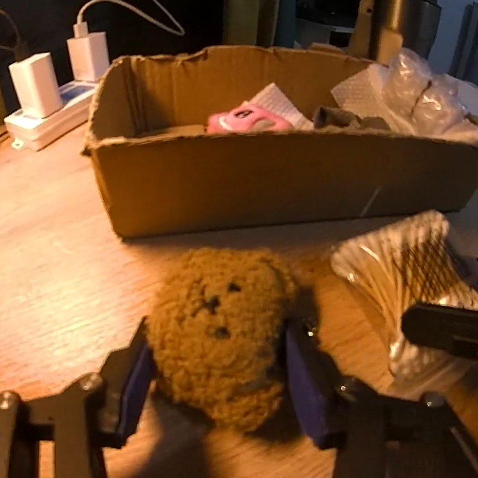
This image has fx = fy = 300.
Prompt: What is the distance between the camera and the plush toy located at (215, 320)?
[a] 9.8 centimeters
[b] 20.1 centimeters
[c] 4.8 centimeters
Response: a

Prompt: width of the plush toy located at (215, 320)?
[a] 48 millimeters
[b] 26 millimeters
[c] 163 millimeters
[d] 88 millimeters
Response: a

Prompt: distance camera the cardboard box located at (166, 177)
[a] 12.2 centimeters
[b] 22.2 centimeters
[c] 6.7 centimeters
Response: a

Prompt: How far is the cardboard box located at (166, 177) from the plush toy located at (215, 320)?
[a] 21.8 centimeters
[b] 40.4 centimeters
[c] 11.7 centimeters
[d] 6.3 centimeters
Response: d

